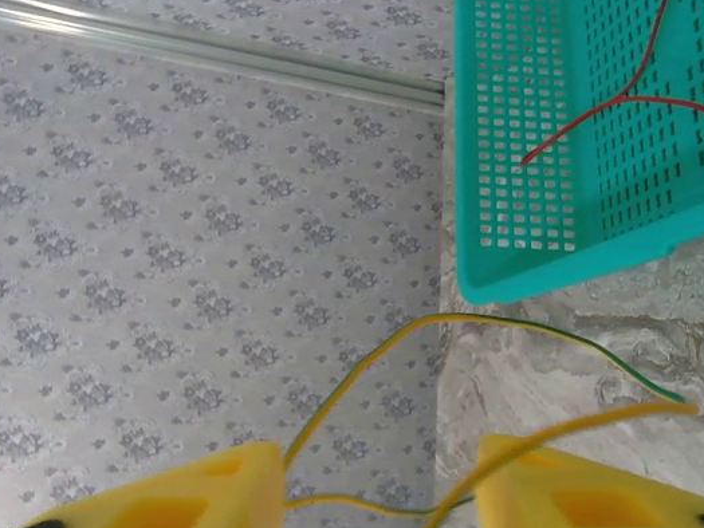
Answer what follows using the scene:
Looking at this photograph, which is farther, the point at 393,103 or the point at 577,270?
the point at 393,103

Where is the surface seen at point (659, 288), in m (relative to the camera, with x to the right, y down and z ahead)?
(0.207, 0.017, 0.343)

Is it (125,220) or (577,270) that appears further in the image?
(125,220)

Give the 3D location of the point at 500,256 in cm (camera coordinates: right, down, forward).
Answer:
(11.6, -0.6, 40.2)

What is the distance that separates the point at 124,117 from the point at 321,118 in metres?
0.267

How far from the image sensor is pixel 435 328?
75.9cm

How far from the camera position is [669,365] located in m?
0.328

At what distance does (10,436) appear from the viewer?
1.980 feet

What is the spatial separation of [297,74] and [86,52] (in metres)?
0.279

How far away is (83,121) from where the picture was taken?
0.689m

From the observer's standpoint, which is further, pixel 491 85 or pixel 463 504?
pixel 463 504

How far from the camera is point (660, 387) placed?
0.333m

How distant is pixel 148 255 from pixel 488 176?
455 millimetres

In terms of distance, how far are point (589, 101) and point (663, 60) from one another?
0.255ft

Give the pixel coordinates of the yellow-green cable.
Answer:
(385, 345)

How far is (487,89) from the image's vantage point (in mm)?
441

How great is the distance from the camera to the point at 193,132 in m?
0.722

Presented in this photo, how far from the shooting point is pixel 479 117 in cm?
43.4

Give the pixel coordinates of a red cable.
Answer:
(626, 99)
